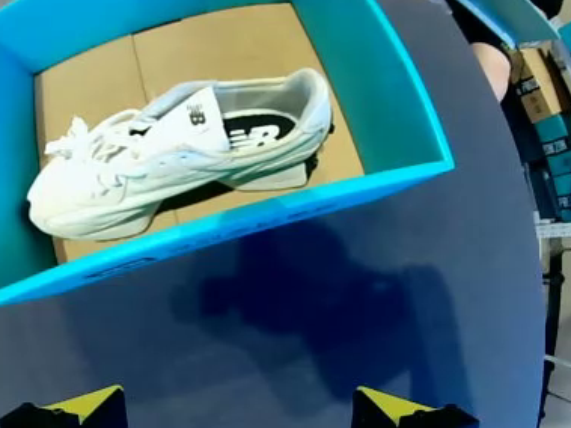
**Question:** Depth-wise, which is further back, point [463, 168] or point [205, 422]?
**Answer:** point [463, 168]

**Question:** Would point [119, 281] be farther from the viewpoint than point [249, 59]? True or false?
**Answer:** false

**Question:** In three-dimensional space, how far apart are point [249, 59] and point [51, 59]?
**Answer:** ~25.3 cm

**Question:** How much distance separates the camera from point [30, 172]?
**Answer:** ~26.5 cm

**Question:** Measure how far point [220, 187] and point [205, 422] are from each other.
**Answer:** ~25.7 cm

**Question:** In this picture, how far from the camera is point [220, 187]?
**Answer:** ~32.0 cm

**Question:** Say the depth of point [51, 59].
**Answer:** ~29.1 cm

